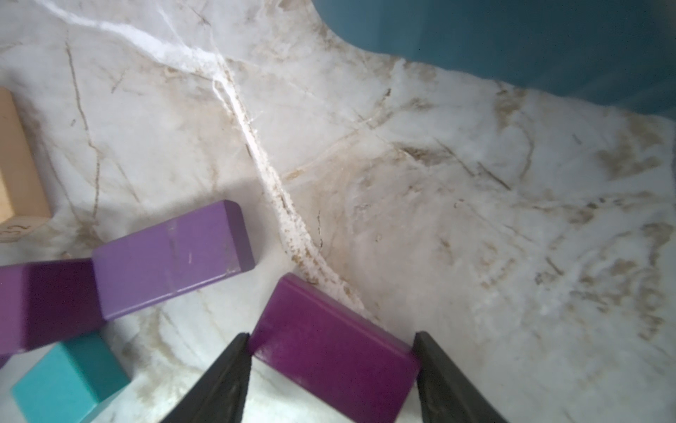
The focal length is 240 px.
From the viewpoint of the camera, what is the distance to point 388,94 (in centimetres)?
11.2

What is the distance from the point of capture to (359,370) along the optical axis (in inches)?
3.43

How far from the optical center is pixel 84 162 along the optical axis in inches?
4.77

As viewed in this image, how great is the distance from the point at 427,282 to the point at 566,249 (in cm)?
5.8

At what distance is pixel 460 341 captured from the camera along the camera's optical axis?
9.8 cm

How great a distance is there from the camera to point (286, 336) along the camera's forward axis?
90 mm

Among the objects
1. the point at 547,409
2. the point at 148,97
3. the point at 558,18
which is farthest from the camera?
the point at 148,97

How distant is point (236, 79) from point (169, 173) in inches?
2.15

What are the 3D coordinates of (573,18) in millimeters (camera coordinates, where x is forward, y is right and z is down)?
(70, 71, -52)

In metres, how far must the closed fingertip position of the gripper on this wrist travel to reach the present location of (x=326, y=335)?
0.010

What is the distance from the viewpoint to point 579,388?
0.304 feet

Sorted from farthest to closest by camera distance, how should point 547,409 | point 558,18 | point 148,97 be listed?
1. point 148,97
2. point 547,409
3. point 558,18

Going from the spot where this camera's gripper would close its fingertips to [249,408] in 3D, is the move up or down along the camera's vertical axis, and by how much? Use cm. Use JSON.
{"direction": "down", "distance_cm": 2.9}

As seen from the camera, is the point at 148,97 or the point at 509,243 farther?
the point at 148,97

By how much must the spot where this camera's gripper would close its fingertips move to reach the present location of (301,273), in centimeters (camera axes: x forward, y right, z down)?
(1.2, -1.5, -2.4)

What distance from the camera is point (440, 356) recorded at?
78 mm

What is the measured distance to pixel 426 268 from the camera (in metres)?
0.103

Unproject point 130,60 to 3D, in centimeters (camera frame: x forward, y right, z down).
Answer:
(12.5, -10.7, -7.3)

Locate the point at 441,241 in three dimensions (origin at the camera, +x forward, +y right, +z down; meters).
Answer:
(0.103, 0.047, 0.013)

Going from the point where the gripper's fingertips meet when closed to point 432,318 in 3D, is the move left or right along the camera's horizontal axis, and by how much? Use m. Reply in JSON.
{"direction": "right", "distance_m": 0.041}

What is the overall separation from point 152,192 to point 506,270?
0.543 ft

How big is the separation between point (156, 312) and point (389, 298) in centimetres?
10.7

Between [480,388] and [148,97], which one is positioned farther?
[148,97]

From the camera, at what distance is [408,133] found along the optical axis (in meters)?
0.109

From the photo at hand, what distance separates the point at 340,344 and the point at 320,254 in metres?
0.035

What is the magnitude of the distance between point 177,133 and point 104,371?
0.105m

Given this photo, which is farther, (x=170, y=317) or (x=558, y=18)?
(x=170, y=317)
